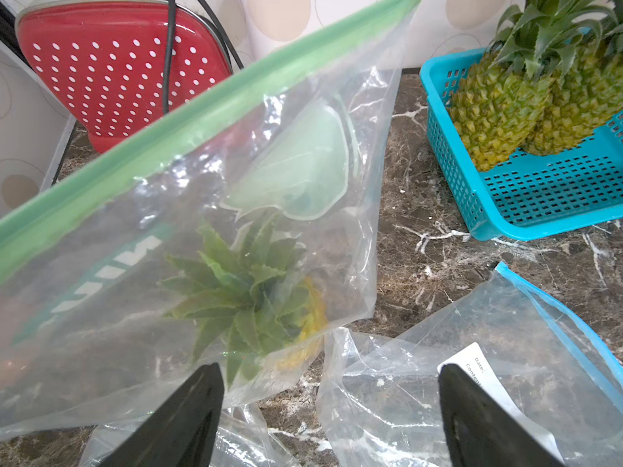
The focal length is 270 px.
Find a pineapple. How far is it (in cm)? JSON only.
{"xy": [500, 98], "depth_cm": 31.0}
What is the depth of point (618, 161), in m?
0.42
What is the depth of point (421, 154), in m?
0.44
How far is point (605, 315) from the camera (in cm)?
34.1
